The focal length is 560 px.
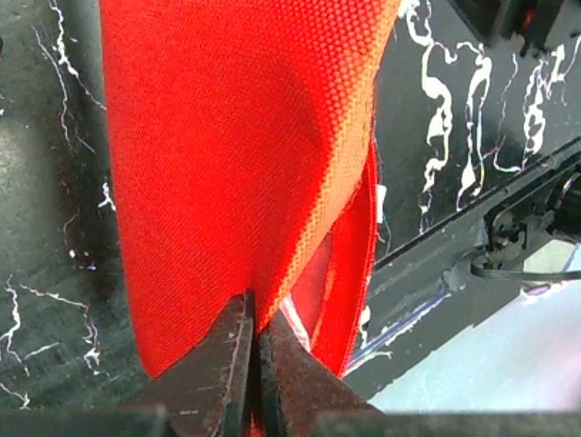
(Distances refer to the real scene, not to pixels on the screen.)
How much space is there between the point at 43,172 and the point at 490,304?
40.8cm

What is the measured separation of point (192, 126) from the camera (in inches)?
5.40

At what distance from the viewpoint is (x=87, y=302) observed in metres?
0.273

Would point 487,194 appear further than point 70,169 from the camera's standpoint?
Yes

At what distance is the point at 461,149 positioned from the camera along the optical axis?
0.403 m

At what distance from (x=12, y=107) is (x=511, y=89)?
33.3 cm

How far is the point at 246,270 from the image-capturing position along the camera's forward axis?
0.133 meters

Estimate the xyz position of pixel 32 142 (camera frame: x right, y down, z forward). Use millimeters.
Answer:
(-109, -32, 231)

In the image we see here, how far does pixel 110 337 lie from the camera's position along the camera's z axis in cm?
28.9

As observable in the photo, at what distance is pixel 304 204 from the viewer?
115mm

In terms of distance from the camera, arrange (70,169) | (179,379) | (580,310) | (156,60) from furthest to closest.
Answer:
(580,310) → (70,169) → (156,60) → (179,379)

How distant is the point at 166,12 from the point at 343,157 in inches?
2.49

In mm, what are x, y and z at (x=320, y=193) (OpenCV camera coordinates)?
(6, -5, 112)

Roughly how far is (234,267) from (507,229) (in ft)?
1.256

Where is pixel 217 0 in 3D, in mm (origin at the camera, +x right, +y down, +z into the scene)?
(-16, -49, 126)

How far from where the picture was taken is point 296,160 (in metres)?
0.117

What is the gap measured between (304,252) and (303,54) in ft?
0.129

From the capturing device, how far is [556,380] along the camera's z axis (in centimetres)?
67.9

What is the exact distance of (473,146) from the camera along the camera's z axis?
40.8 centimetres

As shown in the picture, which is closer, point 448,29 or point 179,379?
point 179,379

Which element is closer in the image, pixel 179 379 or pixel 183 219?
pixel 179 379

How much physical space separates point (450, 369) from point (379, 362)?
109 millimetres

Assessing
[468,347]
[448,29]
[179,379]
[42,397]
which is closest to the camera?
[179,379]
